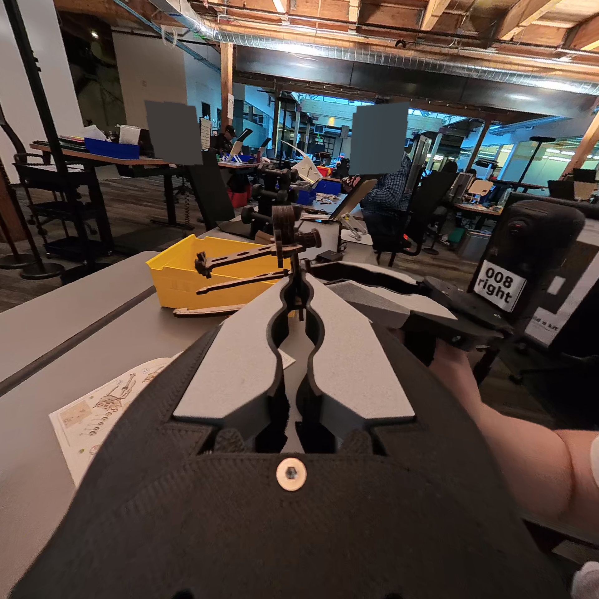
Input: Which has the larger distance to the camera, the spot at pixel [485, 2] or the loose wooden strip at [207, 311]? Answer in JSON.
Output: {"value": "spot at pixel [485, 2]"}
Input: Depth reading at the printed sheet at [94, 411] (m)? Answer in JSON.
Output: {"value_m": 0.31}
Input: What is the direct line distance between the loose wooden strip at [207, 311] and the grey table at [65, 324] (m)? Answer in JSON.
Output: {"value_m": 0.24}
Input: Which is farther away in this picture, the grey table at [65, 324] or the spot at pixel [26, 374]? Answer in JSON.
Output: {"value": "grey table at [65, 324]"}
